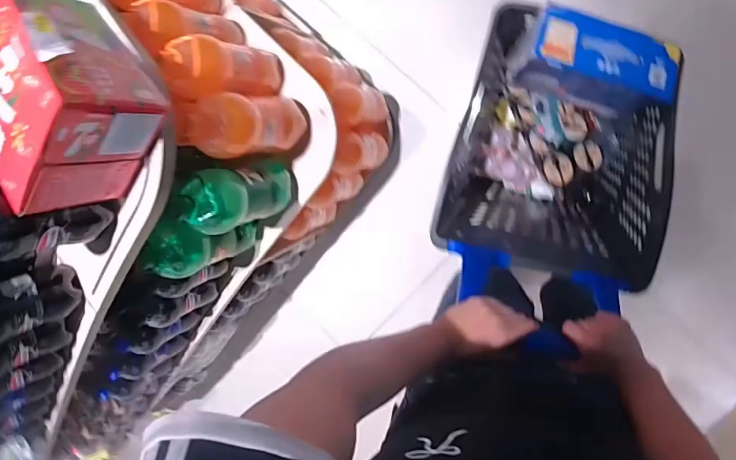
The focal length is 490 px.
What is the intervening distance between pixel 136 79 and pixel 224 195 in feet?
0.823

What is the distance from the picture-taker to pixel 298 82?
91.0 centimetres

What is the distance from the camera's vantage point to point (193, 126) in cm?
65.9

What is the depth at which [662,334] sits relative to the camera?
120.1 centimetres

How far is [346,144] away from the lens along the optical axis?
1.079m

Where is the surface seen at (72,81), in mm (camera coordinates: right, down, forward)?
(-312, -134, 418)

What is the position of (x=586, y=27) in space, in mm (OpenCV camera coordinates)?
(362, -333, 699)

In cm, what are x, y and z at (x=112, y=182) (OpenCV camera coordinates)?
(-32.5, -4.6, 55.2)

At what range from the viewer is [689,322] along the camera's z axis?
1.212 metres

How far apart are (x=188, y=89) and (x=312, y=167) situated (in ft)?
1.093

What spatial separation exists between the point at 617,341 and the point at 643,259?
29.4 cm

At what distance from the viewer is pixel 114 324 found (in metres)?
0.880

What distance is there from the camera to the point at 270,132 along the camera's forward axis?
0.777 meters

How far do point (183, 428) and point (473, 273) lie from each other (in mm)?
565

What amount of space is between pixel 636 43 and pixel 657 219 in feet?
1.011

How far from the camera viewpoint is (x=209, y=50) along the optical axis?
2.195 feet

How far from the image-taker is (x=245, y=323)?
1.528 meters
